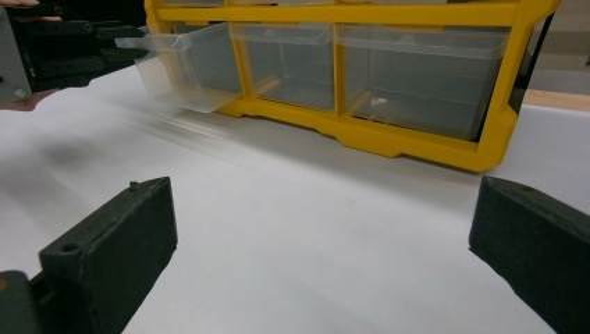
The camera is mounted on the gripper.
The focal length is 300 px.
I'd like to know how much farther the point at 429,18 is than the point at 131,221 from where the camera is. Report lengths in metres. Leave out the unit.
0.123

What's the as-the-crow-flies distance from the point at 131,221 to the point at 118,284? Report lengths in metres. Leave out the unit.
0.014

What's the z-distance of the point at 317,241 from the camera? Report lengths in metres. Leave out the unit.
0.199

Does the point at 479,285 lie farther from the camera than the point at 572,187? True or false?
False

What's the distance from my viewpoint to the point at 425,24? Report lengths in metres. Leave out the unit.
0.196

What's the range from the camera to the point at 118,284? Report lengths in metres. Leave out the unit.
0.066

